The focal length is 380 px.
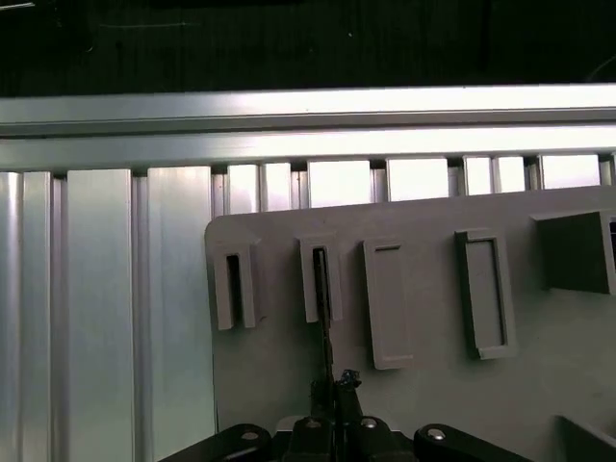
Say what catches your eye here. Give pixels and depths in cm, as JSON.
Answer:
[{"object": "grey holder", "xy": [434, 367], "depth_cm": 18.0}, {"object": "slatted tabletop", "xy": [95, 289], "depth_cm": 18.3}]

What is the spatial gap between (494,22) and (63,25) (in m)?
1.158

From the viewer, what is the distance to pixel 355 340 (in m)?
0.180

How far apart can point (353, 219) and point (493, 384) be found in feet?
0.338

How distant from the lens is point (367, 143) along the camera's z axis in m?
0.192

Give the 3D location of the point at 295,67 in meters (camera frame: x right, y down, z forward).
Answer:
(-0.031, -0.447, 1.008)

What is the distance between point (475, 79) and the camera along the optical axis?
1.024m

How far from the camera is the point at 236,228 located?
0.182 meters

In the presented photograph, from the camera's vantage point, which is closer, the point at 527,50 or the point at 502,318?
the point at 502,318

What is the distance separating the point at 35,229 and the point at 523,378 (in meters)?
0.247

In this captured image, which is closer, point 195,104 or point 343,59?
point 195,104

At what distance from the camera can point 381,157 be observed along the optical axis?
192mm

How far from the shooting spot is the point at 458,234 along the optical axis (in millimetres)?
182

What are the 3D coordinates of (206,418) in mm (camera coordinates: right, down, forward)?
(-48, 87, 181)

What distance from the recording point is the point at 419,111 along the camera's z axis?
19.3cm

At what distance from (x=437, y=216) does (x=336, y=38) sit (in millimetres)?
986

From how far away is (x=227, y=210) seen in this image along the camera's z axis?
0.620ft

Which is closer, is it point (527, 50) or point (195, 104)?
point (195, 104)
